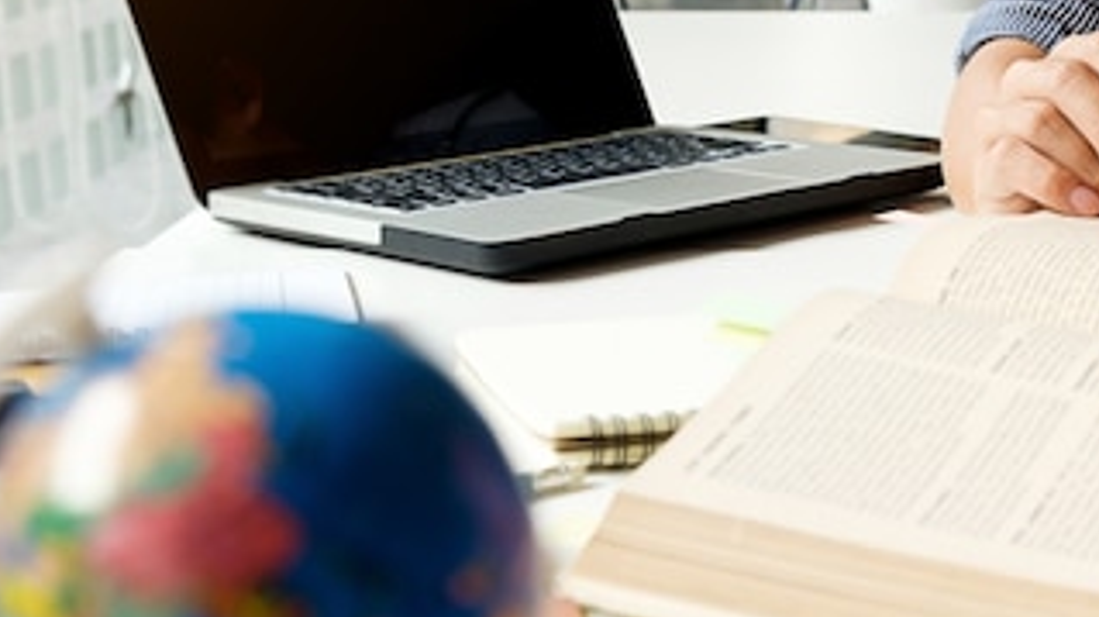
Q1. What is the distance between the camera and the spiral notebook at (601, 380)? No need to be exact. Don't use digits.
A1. One thousand twenty-four millimetres

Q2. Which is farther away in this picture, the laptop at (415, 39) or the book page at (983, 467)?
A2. The laptop

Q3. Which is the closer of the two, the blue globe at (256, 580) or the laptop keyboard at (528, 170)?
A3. The blue globe

